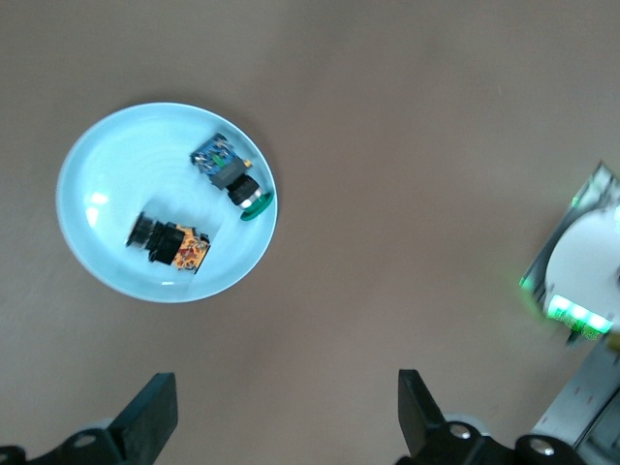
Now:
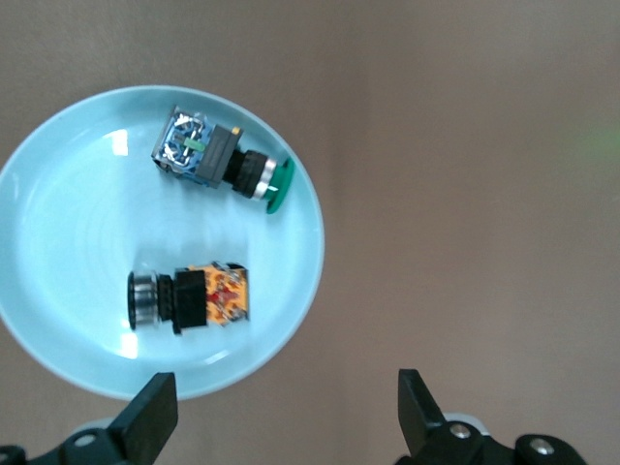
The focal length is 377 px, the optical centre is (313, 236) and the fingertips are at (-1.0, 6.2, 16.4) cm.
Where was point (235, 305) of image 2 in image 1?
[192, 262]
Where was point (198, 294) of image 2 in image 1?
[175, 246]
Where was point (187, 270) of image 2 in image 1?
[175, 227]
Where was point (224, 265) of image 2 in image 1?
[198, 235]
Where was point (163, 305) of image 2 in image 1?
[151, 241]
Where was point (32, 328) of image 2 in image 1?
[69, 216]
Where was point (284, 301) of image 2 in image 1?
[222, 272]
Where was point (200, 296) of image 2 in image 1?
[175, 247]
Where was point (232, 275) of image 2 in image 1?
[200, 244]
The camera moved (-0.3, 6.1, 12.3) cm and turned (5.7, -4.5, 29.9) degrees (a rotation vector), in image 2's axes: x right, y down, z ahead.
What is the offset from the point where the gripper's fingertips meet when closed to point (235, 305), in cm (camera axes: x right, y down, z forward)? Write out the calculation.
In image 1: (192, 262)
Lens distortion: small
Without the rotation = (192, 262) rotated by (-5.7, 4.5, -29.9) degrees = (259, 347)
Parallax in y = 347 - 305 = 42 px
Pixels from centre = 347 - 236 = 111 px
Depth = (focal length × move down - pixels from centre × move ahead) / parallax = (377 × 6.1 - 111 × 12.3) / 42 = (2299.7 - 1365.3) / 42 = 934.4 / 42 = 22.2 cm
Right of the camera = (x - centre x) × depth / focal length = (235 - 313) × 22.2 / 377 = -4.6 cm
Down from the camera = (y - centre y) × depth / focal length = (305 - 236) × 22.2 / 377 = 4.1 cm
From the fingertips = (right, down, depth) - fingertips = (-4.6, 4.1, 22.2) - (-1.0, 6.2, 16.4) = (-3.6, -2.1, 5.8) cm
Between the fingers? no
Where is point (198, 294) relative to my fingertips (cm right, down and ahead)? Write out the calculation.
In image 1: (175, 246)
Lens distortion: small
Without the rotation = (175, 246) rotated by (-5.7, 4.5, -29.9) degrees = (237, 341)
Parallax in y = 341 - 294 = 47 px
Pixels from centre = 341 - 236 = 105 px
Depth = (focal length × move down - pixels from centre × move ahead) / parallax = (377 × 6.1 - 105 × 12.3) / 47 = (2299.7 - 1291.5) / 47 = 1008.2 / 47 = 21.5 cm
Right of the camera = (x - centre x) × depth / focal length = (198 - 313) × 21.5 / 377 = -6.6 cm
Down from the camera = (y - centre y) × depth / focal length = (294 - 236) × 21.5 / 377 = 3.3 cm
From the fingertips = (right, down, depth) - fingertips = (-6.6, 3.3, 21.5) - (-1.0, 6.2, 16.4) = (-5.6, -2.9, 5.1) cm
Between the fingers? no
